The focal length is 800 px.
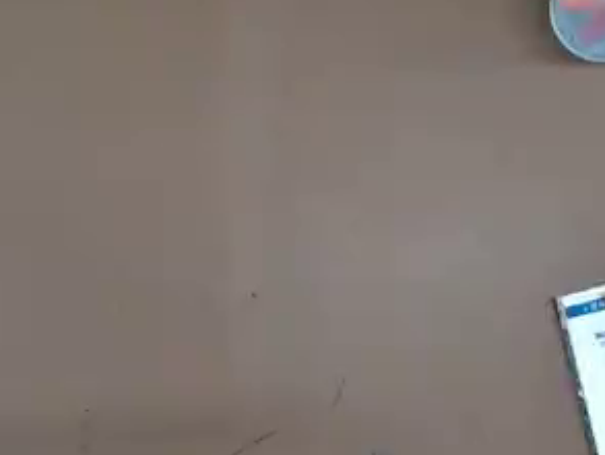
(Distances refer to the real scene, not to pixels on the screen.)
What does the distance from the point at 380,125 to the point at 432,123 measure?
0.040 metres

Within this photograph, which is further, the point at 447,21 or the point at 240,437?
the point at 447,21

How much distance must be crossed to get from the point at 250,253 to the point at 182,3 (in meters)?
0.202

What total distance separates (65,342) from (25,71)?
21.2 centimetres

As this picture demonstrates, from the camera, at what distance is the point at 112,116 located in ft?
2.081

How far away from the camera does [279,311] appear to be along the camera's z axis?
610mm

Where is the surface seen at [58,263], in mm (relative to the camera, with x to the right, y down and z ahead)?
(-187, 29, 620)

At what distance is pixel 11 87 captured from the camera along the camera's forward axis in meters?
0.640

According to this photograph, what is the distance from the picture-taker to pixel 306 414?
599mm

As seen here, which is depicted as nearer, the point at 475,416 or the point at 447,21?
the point at 475,416

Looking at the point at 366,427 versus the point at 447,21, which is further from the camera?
the point at 447,21

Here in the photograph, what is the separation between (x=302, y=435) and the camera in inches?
23.52

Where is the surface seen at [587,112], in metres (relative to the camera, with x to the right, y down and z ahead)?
(0.221, -0.088, 0.625)

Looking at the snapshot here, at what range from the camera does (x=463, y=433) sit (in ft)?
1.949

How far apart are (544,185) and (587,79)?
90 millimetres

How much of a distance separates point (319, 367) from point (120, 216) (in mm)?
191

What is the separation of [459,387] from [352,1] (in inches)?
12.21

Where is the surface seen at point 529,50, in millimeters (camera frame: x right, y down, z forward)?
(177, -136, 633)

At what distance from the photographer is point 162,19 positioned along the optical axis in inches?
25.34

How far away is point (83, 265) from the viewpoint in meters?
0.619

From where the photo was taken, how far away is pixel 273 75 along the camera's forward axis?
635 mm
